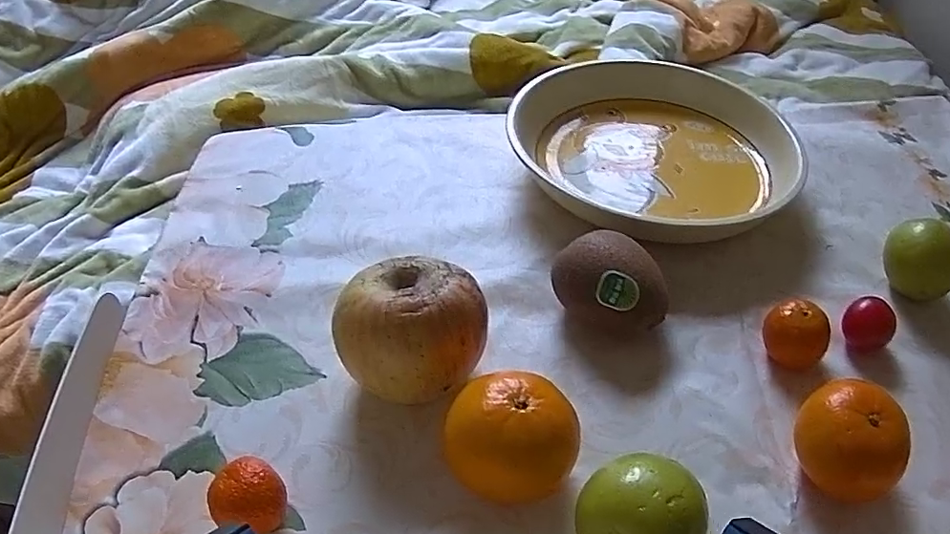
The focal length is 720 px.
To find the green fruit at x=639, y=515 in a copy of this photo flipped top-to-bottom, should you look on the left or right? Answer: Right
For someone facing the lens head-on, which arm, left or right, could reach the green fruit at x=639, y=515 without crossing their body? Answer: Left
